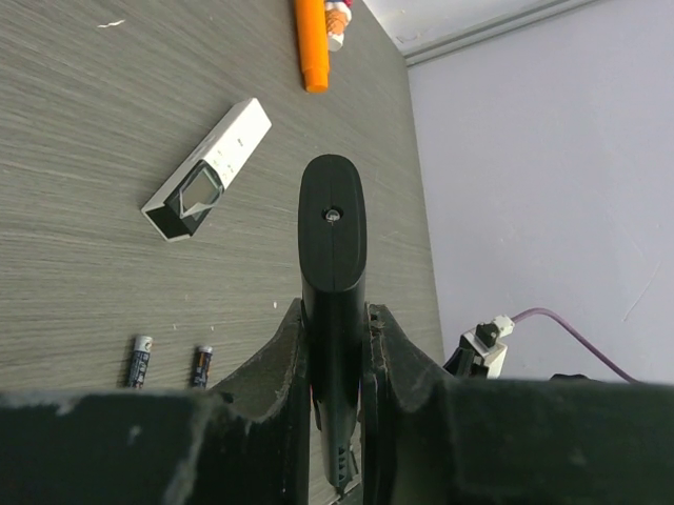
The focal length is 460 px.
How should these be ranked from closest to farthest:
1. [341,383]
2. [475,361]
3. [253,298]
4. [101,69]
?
[341,383] < [101,69] < [253,298] < [475,361]

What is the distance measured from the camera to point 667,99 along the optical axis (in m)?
0.75

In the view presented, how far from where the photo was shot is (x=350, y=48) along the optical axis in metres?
0.67

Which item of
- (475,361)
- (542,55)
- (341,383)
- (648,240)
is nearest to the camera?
(341,383)

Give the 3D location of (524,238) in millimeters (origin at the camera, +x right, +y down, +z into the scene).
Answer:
(349, -26, 828)

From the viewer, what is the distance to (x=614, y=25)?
0.80 metres

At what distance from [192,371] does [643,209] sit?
2.530 feet

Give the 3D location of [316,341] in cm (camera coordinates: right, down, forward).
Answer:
(-0.5, 2.0, 10.3)

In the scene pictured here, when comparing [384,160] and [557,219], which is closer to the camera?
[384,160]

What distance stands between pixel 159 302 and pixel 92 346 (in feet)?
0.17

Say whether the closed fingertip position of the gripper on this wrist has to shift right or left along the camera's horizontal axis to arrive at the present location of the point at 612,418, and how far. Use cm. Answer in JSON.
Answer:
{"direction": "right", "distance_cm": 1.8}

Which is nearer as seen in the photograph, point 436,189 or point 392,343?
point 392,343

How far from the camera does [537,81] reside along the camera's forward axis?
2.798ft

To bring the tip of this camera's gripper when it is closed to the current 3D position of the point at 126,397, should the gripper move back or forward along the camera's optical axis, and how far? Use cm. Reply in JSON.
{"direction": "back", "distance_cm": 11.5}

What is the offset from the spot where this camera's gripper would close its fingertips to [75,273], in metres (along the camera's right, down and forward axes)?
(-0.145, -0.007, 0.102)

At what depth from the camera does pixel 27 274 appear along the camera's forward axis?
230 mm

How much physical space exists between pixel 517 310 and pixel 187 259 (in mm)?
667

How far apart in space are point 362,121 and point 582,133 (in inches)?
16.96

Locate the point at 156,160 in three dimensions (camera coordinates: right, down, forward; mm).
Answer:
(-123, -63, 315)

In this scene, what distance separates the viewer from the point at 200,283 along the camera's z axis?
33.2 cm

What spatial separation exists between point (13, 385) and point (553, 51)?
95.7 centimetres

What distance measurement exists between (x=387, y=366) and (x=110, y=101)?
278 mm

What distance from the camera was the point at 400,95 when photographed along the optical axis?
2.827 feet

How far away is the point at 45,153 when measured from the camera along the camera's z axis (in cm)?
24.8

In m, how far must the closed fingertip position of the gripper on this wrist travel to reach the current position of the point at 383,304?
0.48

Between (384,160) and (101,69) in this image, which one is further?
(384,160)

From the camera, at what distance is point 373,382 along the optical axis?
8.2 centimetres
